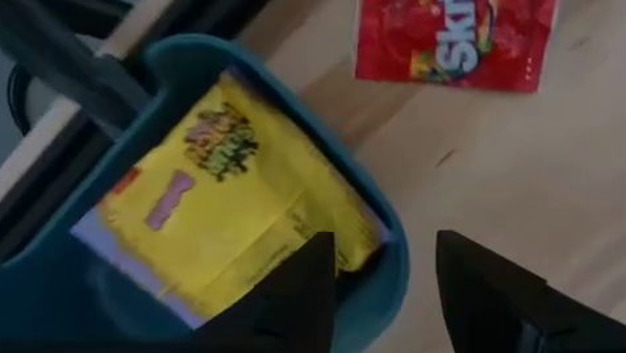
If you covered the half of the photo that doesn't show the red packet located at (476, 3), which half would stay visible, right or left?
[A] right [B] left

A

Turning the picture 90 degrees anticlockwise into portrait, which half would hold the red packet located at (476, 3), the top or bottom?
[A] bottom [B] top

B

